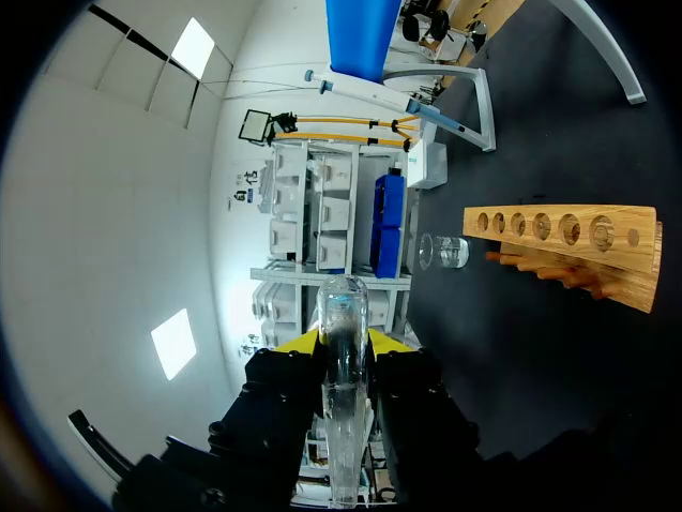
camera distance: the spot at <205, 372> less than the spot at <343, 212>? Format: JSON Answer: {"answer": false}
Who is nearer to the camera, the spot at <256, 265> or the spot at <512, 335>? Format: JSON Answer: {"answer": "spot at <512, 335>"}
Report the depth value at the spot at <180, 336>. Answer in centimetres. Format: JSON Answer: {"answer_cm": 182}
